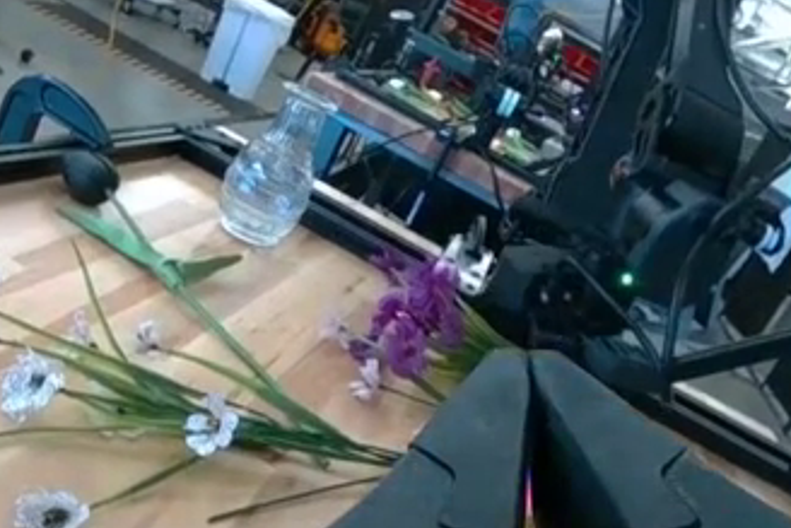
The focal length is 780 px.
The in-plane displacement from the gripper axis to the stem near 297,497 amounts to 93 millimetres to the left and 194 millimetres down.
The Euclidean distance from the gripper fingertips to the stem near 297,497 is 317 millimetres.
